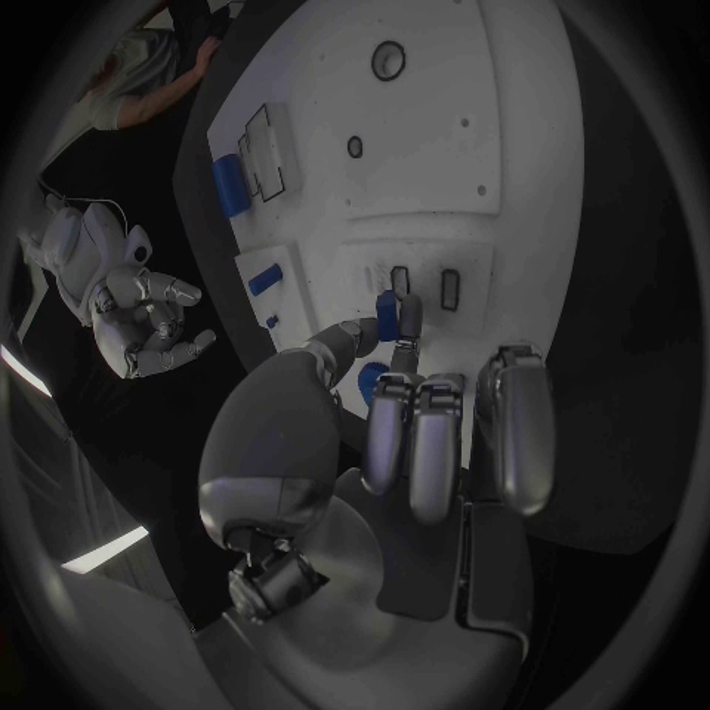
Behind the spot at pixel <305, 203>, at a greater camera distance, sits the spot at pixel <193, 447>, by 64.2cm.
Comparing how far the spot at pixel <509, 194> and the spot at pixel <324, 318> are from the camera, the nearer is the spot at pixel <509, 194>.
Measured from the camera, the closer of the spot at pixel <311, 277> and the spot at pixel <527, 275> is the spot at pixel <527, 275>.
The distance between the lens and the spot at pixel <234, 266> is 31.8cm.
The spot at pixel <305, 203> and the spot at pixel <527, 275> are 18.2cm apart.
